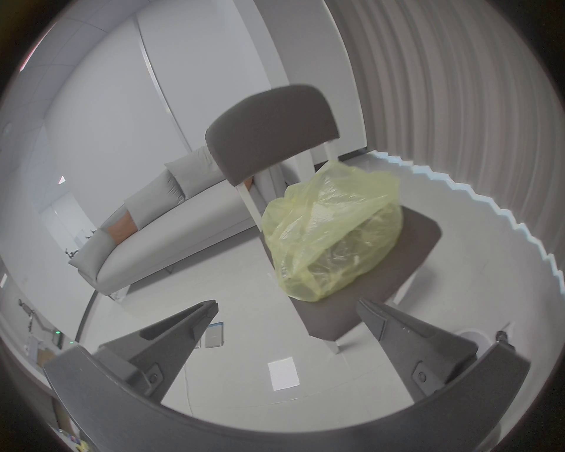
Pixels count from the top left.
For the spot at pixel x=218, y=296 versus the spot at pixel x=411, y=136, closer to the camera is the spot at pixel x=218, y=296.
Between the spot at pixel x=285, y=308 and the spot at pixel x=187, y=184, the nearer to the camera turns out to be the spot at pixel x=285, y=308.
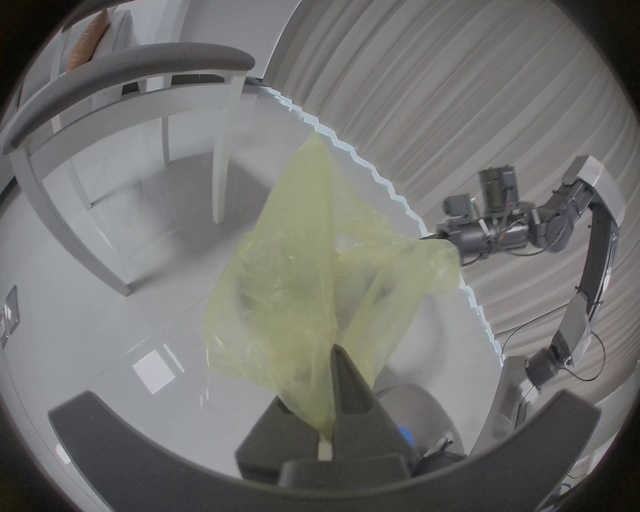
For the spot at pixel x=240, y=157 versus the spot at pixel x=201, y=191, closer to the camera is the spot at pixel x=201, y=191.
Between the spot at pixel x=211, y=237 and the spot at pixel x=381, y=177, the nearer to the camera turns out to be the spot at pixel x=211, y=237.
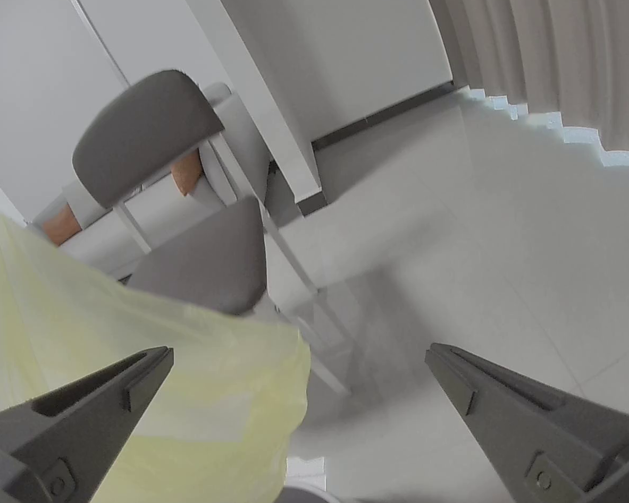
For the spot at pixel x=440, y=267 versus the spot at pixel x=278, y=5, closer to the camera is the spot at pixel x=440, y=267.
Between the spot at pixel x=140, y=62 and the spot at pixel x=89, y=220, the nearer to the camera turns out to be the spot at pixel x=140, y=62.
